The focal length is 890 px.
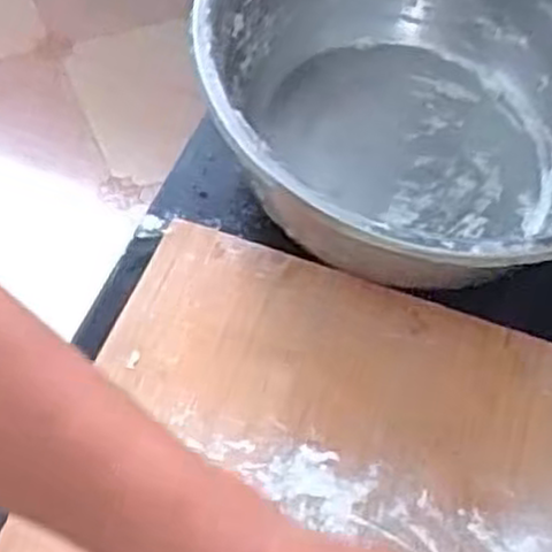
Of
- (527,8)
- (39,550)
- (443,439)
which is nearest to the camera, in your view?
(39,550)

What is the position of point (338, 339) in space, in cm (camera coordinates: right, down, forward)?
(4.3, 4.4, 61.4)

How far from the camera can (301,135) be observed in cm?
72.5

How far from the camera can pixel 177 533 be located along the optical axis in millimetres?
287

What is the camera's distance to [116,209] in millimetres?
1791

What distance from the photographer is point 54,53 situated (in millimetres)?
2012

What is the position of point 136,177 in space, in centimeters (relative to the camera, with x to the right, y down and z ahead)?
(-28.4, -20.0, 179.7)

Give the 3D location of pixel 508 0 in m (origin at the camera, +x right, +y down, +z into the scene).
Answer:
(0.194, -0.230, 0.747)

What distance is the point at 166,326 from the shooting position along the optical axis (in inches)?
24.50

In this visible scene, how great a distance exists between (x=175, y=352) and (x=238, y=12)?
0.860 feet

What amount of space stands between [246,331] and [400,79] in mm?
285

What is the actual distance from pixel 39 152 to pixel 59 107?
5.41 inches

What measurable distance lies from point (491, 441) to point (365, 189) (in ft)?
0.747

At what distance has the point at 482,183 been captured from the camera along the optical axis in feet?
2.355

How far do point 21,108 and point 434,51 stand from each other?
1.313m

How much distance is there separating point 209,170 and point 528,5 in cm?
29.4

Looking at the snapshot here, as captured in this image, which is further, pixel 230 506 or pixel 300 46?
pixel 300 46

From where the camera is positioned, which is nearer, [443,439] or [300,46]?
[443,439]

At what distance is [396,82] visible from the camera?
767mm

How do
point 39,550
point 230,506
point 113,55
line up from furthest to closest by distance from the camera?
point 113,55, point 39,550, point 230,506

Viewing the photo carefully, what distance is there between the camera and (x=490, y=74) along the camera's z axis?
774 mm

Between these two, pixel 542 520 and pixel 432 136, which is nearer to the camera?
pixel 542 520

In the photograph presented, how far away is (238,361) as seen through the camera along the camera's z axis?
1.986 feet
